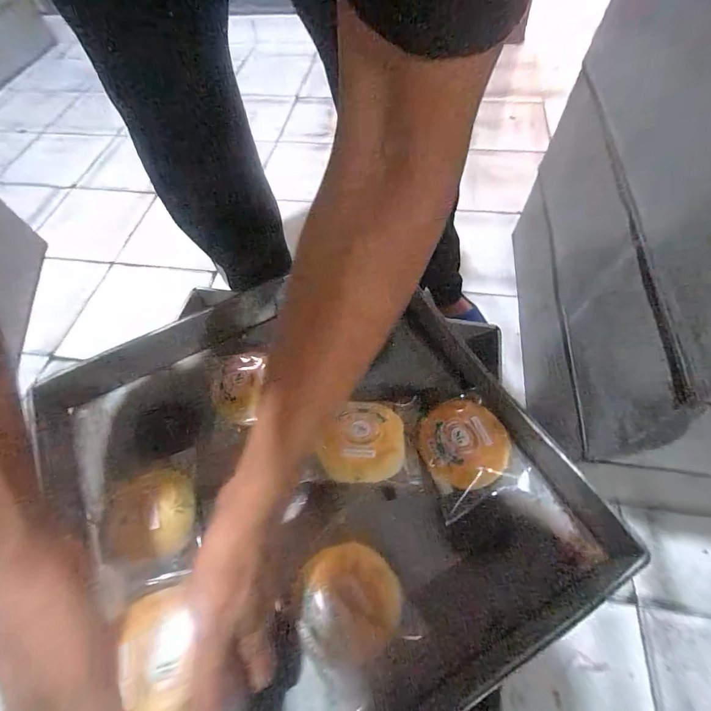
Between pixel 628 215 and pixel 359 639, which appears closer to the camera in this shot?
pixel 359 639

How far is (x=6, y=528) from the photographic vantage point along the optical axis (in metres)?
0.219

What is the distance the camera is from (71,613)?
0.741 ft

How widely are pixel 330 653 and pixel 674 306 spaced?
452 millimetres

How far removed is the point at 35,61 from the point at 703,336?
2752 mm

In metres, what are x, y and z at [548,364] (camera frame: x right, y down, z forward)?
(0.349, 0.017, 0.687)

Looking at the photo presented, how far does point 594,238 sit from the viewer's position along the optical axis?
56.8cm

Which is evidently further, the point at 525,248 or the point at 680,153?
the point at 525,248

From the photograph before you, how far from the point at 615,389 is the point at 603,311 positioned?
11.2 cm

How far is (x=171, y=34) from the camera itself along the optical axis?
43.7cm

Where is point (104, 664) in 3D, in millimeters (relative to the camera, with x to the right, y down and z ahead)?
(-148, 182, 225)

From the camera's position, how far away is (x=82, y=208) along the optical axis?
129.0 centimetres

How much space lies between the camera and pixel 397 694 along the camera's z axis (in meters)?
0.312

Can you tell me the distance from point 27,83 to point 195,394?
90.55 inches

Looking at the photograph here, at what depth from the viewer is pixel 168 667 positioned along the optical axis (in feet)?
0.758

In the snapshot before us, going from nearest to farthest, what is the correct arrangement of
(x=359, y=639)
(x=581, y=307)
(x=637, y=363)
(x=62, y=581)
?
(x=62, y=581) → (x=359, y=639) → (x=637, y=363) → (x=581, y=307)

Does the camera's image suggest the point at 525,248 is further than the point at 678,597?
Yes

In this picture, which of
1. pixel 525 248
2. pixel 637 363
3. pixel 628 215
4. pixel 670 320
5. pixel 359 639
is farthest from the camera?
pixel 525 248

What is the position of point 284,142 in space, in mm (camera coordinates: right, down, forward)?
(-252, -760, 1358)

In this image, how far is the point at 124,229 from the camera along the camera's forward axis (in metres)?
1.371

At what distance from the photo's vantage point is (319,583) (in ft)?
1.081

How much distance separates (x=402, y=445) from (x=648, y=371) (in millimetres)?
278

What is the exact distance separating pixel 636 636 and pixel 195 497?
0.669m
